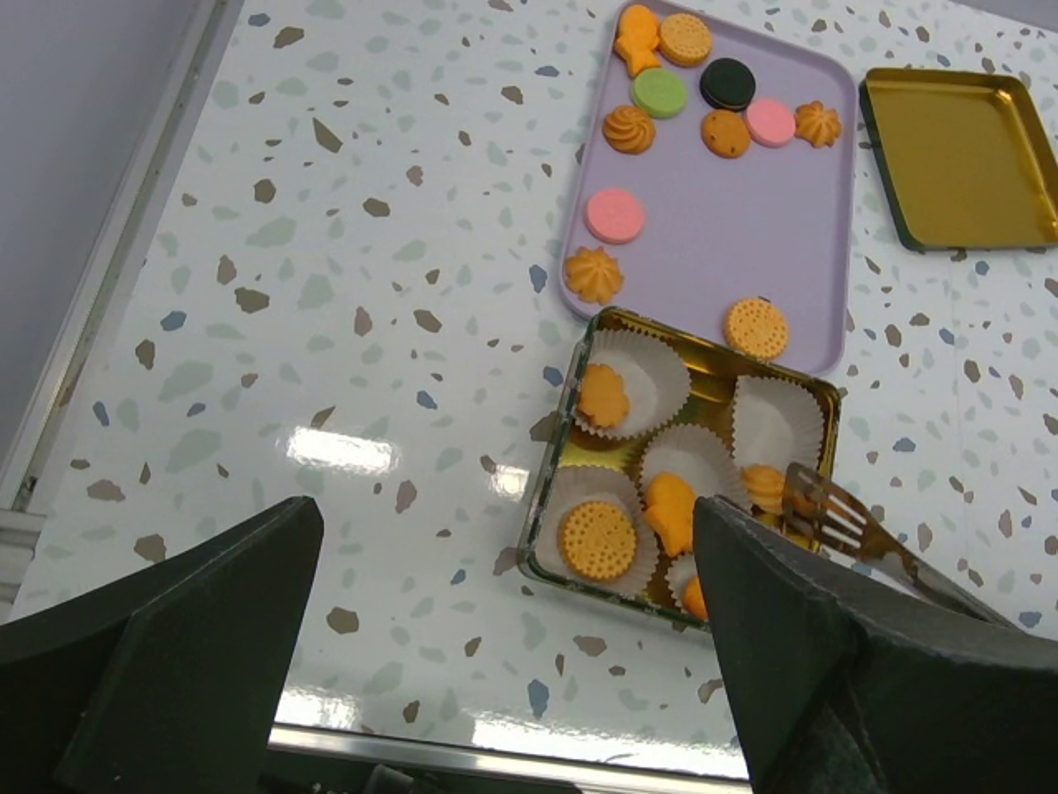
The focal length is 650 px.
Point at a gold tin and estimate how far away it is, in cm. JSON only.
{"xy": [964, 156], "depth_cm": 56.9}
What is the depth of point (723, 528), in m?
0.125
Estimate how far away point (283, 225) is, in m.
0.433
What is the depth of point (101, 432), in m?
0.376
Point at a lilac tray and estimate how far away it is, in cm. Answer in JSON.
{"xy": [754, 224], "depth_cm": 50.1}
